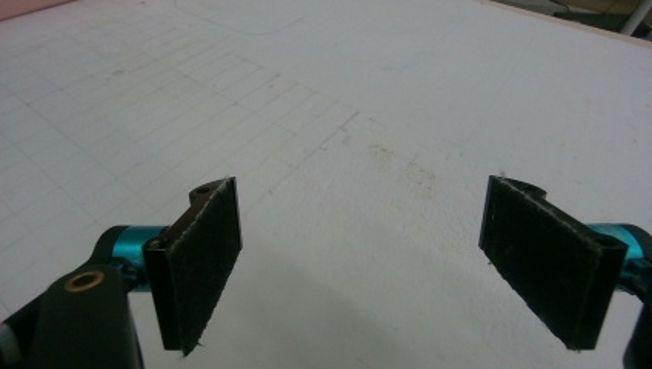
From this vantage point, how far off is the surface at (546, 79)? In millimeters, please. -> 280 mm
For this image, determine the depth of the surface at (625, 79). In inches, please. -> 11.1 in
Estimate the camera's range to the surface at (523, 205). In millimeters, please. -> 82 mm
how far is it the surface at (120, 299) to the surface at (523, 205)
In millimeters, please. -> 88 mm
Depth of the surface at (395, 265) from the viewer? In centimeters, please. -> 16.4 cm
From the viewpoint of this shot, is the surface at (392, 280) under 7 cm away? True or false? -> False
